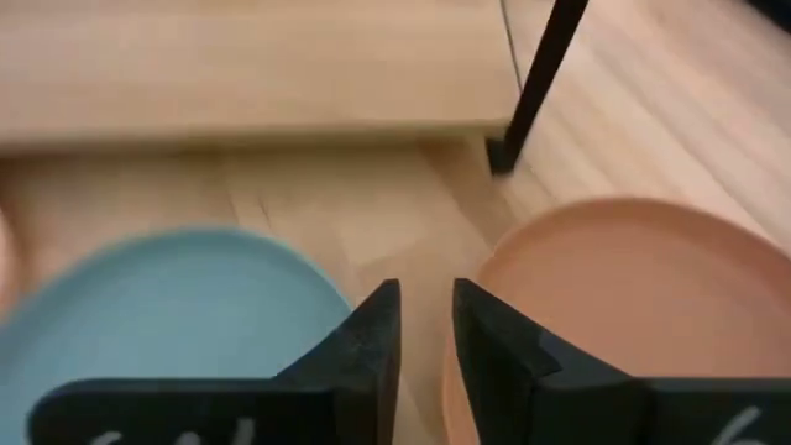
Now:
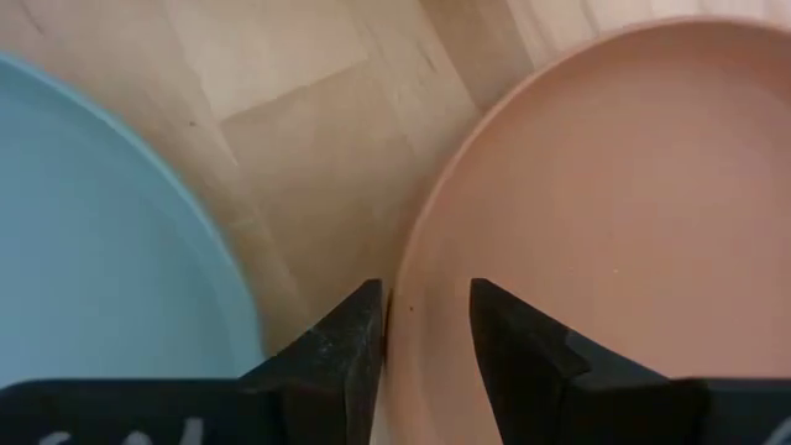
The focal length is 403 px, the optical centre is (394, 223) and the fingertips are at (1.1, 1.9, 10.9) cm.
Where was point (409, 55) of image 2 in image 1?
[454, 231]
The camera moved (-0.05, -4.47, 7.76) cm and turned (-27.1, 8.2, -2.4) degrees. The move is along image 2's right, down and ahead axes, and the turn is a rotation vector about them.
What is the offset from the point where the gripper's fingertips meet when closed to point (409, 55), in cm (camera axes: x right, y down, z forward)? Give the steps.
Match in image 1: (454, 231)
Lens distortion: small, but the shift is too small to rely on once the turn is undone
Depth by eye ≈ 11.7 cm
Right of the camera = (x − centre x) × depth ÷ focal length = (409 − 394) × 11.7 ÷ 403 = 0.4 cm
Down from the camera = (y − centre y) × depth ÷ focal length = (55 − 223) × 11.7 ÷ 403 = -4.9 cm
From the fingertips = (right, down, depth) − fingertips = (0.4, -4.9, 11.7) − (1.1, 1.9, 10.9) = (-0.7, -6.8, 0.8) cm
Between the fingers? no
